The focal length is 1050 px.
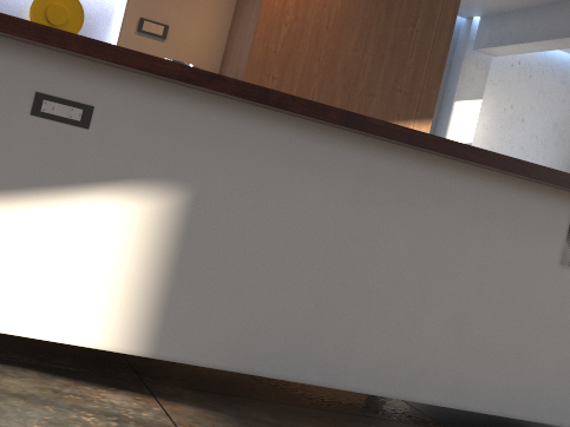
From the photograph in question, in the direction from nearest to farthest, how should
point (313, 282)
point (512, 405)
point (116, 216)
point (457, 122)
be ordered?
point (116, 216) < point (313, 282) < point (512, 405) < point (457, 122)

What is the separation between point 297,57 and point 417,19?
0.71 meters

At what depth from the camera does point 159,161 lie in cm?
311

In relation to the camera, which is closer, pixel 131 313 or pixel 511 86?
pixel 131 313

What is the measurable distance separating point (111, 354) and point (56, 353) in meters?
0.24

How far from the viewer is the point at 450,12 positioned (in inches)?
221

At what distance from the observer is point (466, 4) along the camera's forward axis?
578 inches

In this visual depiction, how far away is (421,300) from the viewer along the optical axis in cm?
340

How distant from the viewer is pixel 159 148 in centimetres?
310

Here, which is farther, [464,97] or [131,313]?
[464,97]

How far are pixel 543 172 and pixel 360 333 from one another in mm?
793

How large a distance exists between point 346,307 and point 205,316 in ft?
1.48

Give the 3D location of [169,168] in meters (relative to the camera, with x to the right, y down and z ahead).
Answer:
(-0.34, -0.13, 3.12)

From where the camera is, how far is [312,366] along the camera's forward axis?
3.30m

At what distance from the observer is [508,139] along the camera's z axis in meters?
16.2

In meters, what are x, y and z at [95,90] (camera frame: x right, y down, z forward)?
(-0.54, -0.35, 3.03)

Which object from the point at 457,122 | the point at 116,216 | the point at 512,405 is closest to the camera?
the point at 116,216

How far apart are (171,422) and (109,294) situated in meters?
0.45

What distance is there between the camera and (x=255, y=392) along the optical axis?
356 centimetres

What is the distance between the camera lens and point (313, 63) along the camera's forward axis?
542 cm

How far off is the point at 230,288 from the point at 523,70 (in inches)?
543

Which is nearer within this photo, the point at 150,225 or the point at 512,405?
the point at 150,225

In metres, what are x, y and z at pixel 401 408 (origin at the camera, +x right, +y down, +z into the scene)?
(0.44, 0.73, 3.88)
